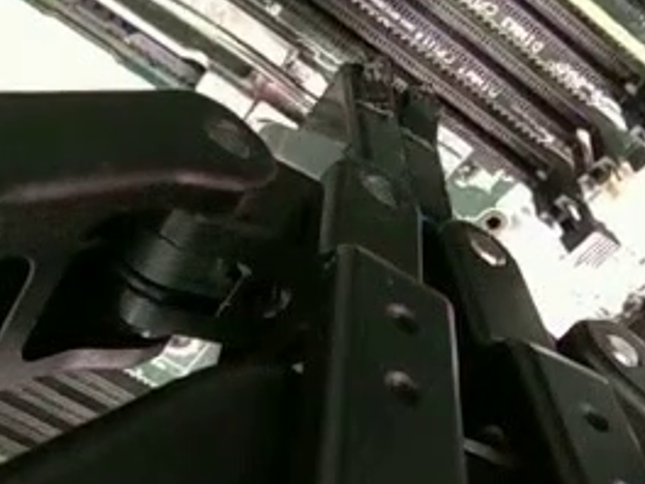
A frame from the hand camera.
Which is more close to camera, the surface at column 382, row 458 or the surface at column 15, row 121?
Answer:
surface at column 382, row 458
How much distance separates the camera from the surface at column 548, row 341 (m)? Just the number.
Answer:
0.123
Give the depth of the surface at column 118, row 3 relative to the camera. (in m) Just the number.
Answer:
0.159
